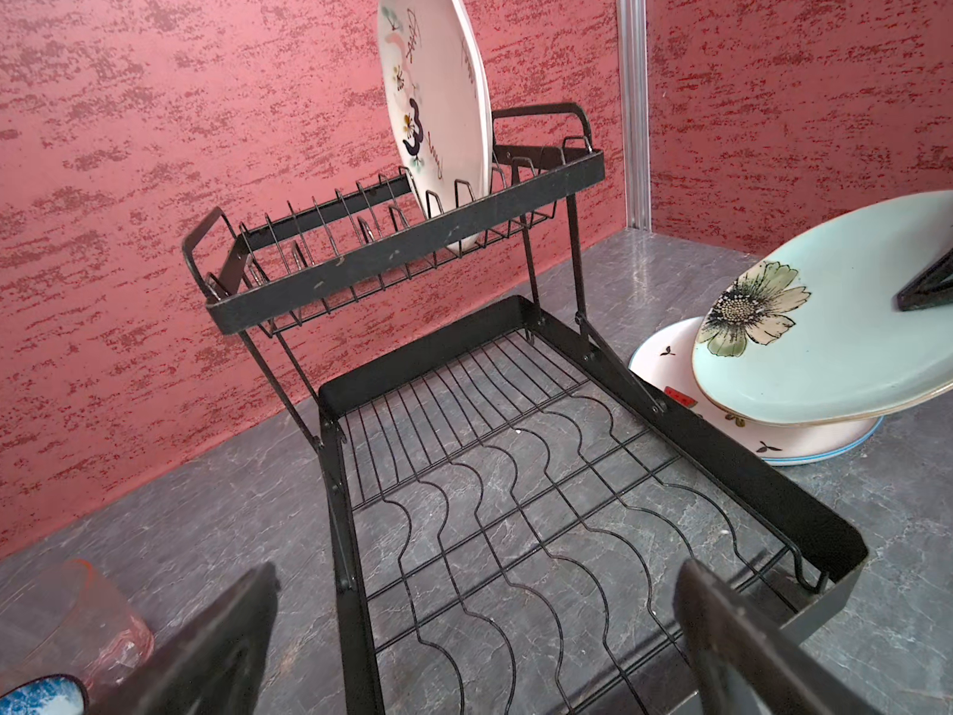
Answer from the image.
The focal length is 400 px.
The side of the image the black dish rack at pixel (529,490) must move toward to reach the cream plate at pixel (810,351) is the right.
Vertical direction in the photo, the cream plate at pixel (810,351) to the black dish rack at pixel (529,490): down.
